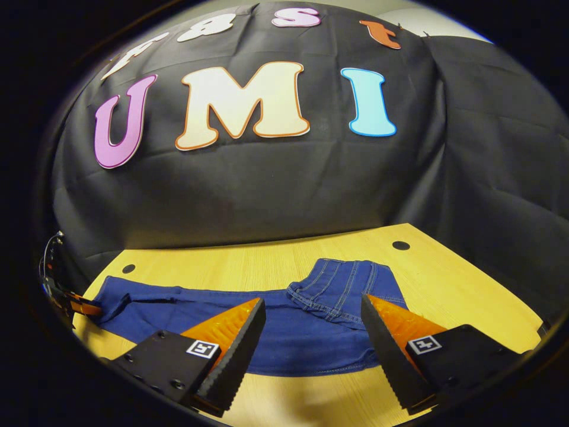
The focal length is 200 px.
distance from camera to point column 309, row 75 (m)?
0.423 metres
depth of the waist seen at column 342, row 284
(in m)
0.330 metres
Under 0.86 metres from the camera, point column 340, row 264? Reply YES or NO.
YES
Now find how far the waist seen at column 342, row 284 is from point column 309, row 75. (in m)
0.645 metres
Estimate depth: point column 357, row 355. (in m)
0.173 metres
Which is closer to where the photo was taken from, point column 265, row 226 or point column 366, row 347?
point column 366, row 347
